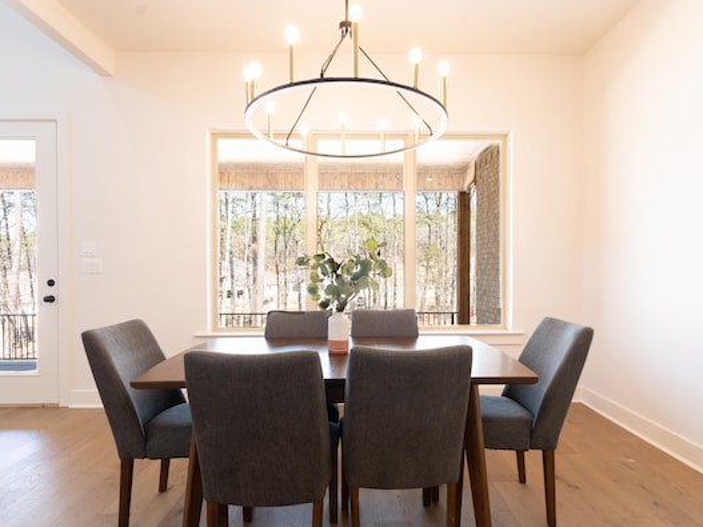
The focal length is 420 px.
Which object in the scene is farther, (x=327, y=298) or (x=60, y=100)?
(x=60, y=100)

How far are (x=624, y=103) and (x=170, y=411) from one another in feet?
11.5

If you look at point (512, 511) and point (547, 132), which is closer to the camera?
point (512, 511)

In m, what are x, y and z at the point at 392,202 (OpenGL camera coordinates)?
(0.37, 0.54, -3.68)

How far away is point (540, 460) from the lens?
8.02ft

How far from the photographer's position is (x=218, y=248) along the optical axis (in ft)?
12.0

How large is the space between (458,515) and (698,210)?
2.14m

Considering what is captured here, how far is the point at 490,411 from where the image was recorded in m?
1.86

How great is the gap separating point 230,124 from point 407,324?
7.36 feet

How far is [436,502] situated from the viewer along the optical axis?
2006 millimetres

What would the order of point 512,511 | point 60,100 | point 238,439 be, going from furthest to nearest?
point 60,100, point 512,511, point 238,439

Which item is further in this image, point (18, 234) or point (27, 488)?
point (18, 234)

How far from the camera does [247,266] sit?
3706 millimetres

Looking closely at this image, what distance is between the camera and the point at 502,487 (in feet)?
7.07

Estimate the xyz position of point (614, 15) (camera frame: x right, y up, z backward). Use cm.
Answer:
(189, 178, -296)

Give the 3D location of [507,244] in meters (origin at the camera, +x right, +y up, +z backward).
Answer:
(1.35, 0.16, -3.58)

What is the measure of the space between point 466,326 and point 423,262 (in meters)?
0.67

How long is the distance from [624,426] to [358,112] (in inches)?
123

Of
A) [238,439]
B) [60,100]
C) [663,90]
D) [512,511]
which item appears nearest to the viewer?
[238,439]

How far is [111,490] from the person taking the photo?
218 cm

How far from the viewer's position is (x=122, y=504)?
1753 mm

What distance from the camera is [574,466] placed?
7.73 ft

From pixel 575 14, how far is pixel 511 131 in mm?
900
